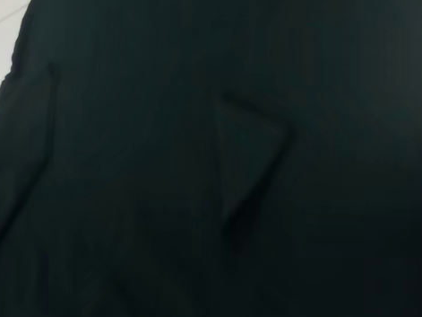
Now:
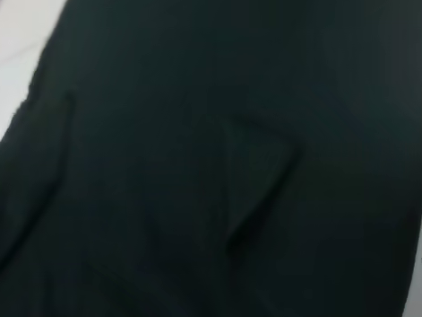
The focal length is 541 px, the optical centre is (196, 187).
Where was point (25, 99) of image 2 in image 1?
[9, 72]
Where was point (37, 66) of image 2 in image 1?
[18, 36]
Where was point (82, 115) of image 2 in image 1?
[68, 90]
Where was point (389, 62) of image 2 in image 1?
[383, 36]
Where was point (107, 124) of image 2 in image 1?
[94, 100]
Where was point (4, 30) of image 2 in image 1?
out of view
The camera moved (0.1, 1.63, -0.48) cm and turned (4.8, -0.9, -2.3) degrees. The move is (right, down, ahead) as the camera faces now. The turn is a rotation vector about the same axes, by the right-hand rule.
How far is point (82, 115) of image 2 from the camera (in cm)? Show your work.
In image 1: (68, 90)
Lens distortion: small
With the camera's turn undone = (68, 90) rotated by (-4.8, 0.9, 2.3) degrees = (81, 132)
Disparity in y = 132 - 115 = 17 px
Pixels from centre = 132 - 187 = -55 px
Depth = (focal length × move down - pixels from centre × move ahead) / disparity = (541 × 1.63 - (-55) × (-0.48)) / 17 = (881.83 - 26.4) / 17 = 855.43 / 17 = 50.3 cm
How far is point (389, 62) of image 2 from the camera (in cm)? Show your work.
In image 1: (383, 36)
Lens distortion: small
With the camera's turn undone = (383, 36) rotated by (-4.8, 0.9, 2.3) degrees = (394, 91)
Disparity in y = 91 - 62 = 29 px
Pixels from centre = 91 - 187 = -96 px
Depth = (focal length × move down - pixels from centre × move ahead) / disparity = (541 × 1.63 - (-96) × (-0.48)) / 29 = (881.83 - 46.08) / 29 = 835.75 / 29 = 28.8 cm
